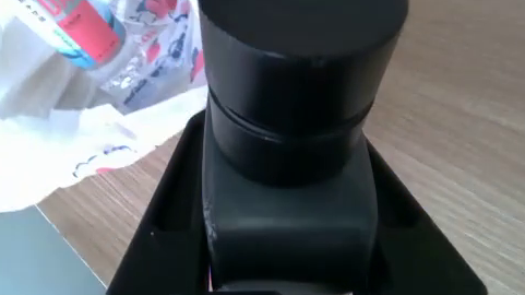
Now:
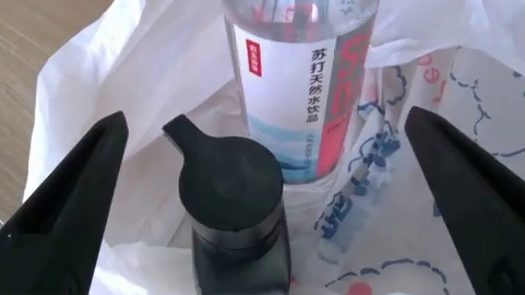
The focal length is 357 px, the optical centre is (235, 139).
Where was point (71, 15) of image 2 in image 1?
out of view
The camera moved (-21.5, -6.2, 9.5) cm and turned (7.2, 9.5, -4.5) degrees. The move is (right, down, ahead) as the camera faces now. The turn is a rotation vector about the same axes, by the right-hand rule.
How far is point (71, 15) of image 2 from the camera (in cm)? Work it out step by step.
Match in image 1: out of view, so can't triangulate
Depth ≈ 39.7 cm
